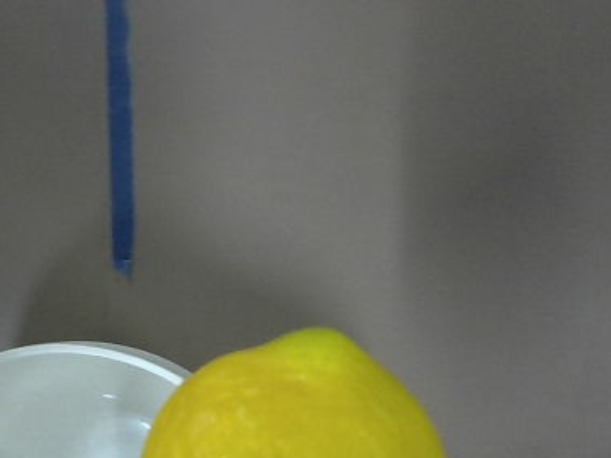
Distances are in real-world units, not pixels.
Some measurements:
distance from point (507, 372) to point (195, 296)?
Roughly 13.3 centimetres in a straight line.

What's the spatial distance between point (13, 17) and point (151, 47)?
Roughly 5.8 centimetres in a straight line.

Compute the depth of point (140, 437) in camera coordinates.
Somewhere near 31.2 centimetres.

Could you work out the distance between point (468, 33) and point (101, 205)?
They're about 16.3 centimetres apart.

